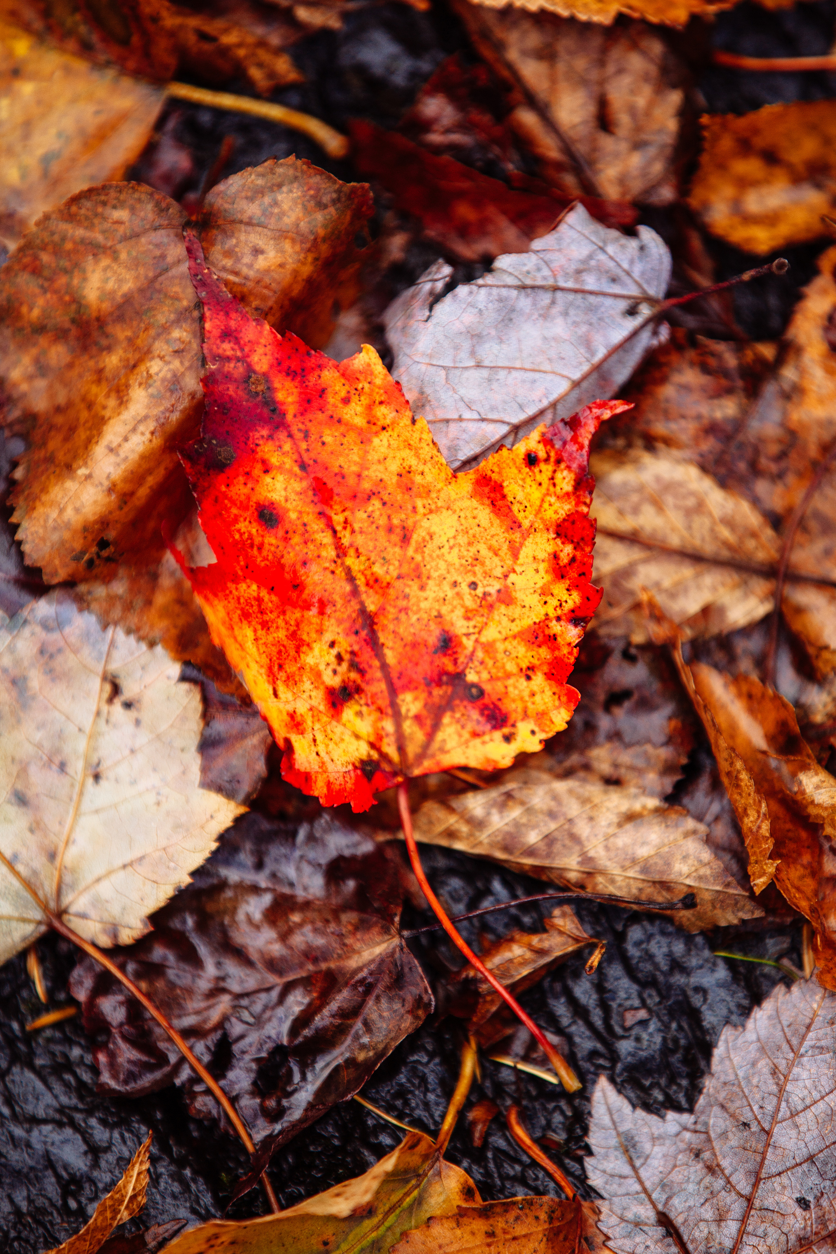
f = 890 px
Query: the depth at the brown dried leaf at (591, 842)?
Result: 0.112 m
